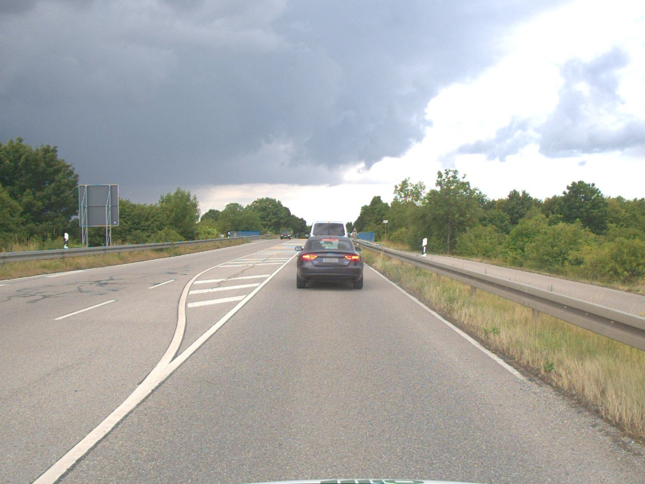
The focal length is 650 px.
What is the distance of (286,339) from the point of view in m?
9.35

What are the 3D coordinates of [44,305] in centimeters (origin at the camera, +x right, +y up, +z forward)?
(-555, -122, 1313)

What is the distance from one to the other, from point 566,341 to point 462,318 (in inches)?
148

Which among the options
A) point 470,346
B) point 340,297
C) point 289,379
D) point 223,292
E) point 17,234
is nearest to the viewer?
point 289,379

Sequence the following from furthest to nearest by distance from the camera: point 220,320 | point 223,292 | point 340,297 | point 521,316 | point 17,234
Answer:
point 17,234 > point 223,292 > point 340,297 > point 220,320 > point 521,316

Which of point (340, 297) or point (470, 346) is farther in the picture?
point (340, 297)

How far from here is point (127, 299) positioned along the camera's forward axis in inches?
574

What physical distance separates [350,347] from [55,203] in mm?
43240

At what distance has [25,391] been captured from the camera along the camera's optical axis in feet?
20.4

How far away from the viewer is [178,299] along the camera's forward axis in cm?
1451

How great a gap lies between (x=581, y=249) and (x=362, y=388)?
64.9ft

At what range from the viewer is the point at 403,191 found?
6170 cm

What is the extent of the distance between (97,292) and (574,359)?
40.5 ft

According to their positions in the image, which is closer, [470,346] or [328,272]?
[470,346]

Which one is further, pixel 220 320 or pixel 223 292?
pixel 223 292

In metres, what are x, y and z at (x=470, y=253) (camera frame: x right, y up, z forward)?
(9.82, -0.72, 43.05)

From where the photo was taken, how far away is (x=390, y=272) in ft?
76.4

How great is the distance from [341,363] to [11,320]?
255 inches

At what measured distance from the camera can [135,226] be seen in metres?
57.3

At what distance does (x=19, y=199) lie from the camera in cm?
4674

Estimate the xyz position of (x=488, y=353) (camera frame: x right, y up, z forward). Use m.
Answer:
(2.12, -1.36, 8.28)

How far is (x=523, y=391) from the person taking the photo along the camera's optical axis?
6262mm

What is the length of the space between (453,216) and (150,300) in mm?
34691
